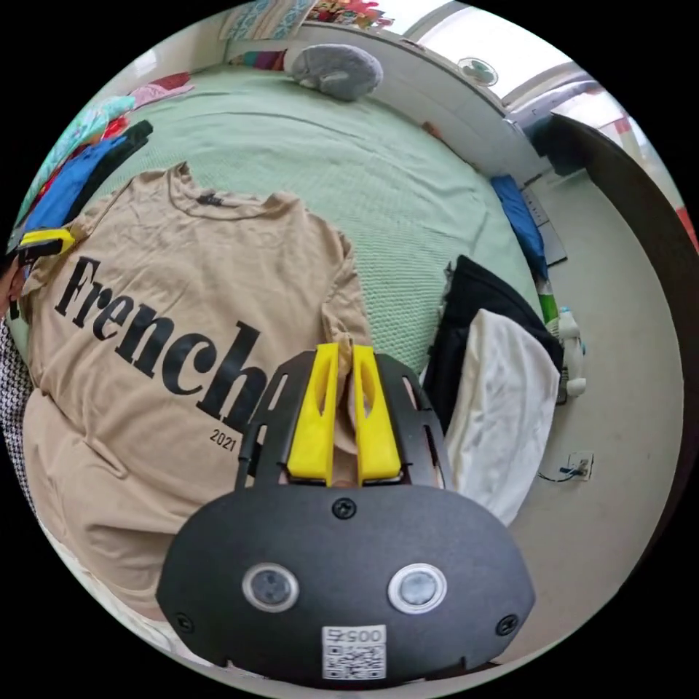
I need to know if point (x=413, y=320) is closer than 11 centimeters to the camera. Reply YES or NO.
NO
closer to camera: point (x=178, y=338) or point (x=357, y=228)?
point (x=178, y=338)
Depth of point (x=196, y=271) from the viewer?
17.2 centimeters
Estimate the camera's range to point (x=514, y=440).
18.1 centimeters
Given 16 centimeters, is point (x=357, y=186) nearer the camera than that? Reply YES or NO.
NO
